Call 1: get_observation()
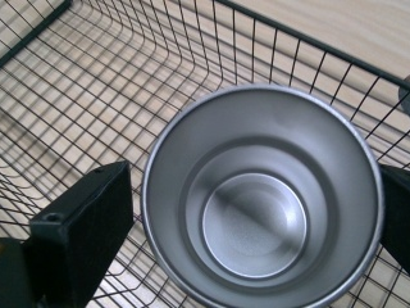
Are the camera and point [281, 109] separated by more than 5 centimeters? Yes.
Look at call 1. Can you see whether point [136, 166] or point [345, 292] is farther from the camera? Point [136, 166].
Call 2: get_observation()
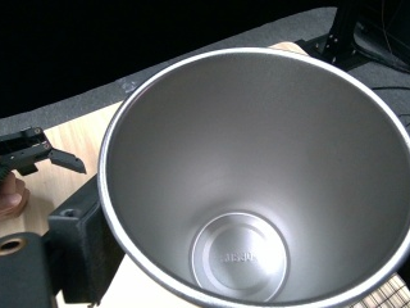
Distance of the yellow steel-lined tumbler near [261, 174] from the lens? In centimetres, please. 11.4 centimeters.
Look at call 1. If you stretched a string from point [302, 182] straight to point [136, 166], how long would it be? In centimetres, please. 11.5 centimeters.
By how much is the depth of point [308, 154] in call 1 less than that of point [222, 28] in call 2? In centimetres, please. 117.4 centimeters.
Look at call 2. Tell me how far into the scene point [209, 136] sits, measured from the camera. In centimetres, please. 10.2 centimeters.
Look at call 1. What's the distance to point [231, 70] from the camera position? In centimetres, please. 21.2 centimeters.
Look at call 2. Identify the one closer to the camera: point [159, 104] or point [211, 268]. Point [159, 104].
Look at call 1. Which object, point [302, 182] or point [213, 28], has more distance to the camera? Point [213, 28].
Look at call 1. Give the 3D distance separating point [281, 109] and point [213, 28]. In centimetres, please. 16.0 centimeters.
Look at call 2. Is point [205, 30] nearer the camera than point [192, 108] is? No.
